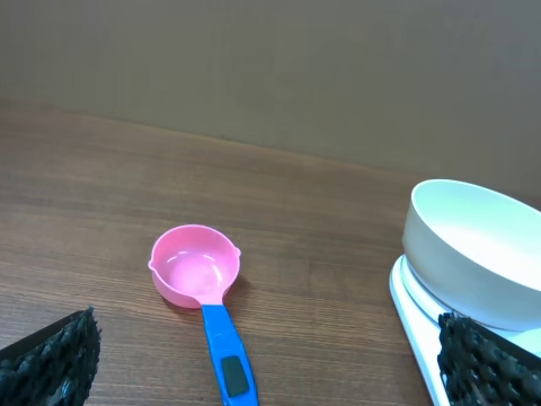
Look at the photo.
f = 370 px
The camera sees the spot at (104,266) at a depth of 33 cm.
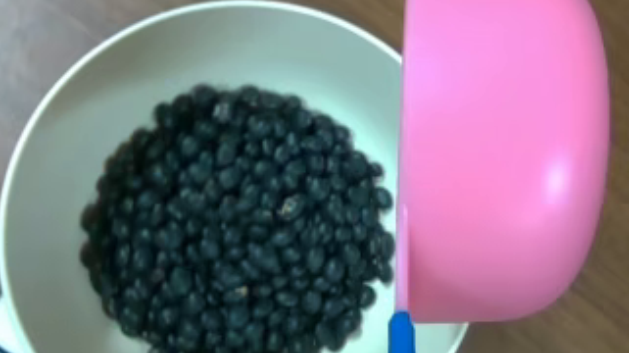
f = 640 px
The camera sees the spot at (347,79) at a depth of 28 cm.
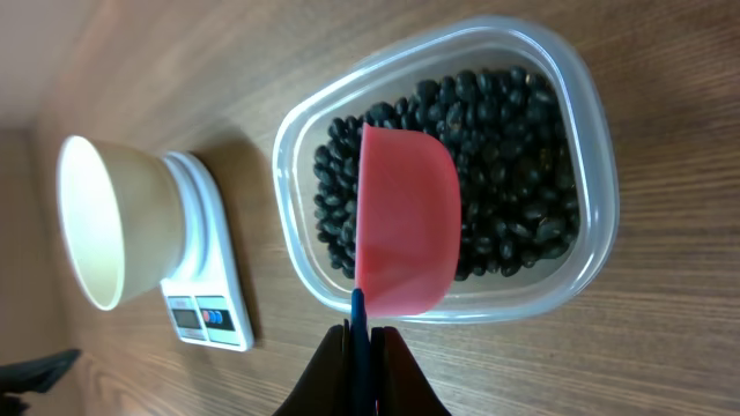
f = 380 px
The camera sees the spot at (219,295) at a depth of 38 cm.
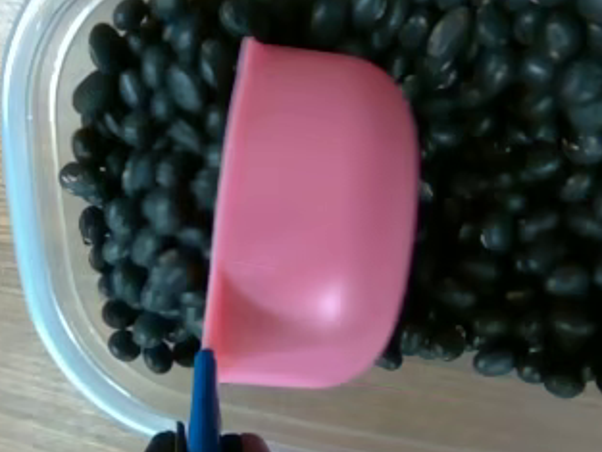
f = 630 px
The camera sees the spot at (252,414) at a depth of 23 cm.
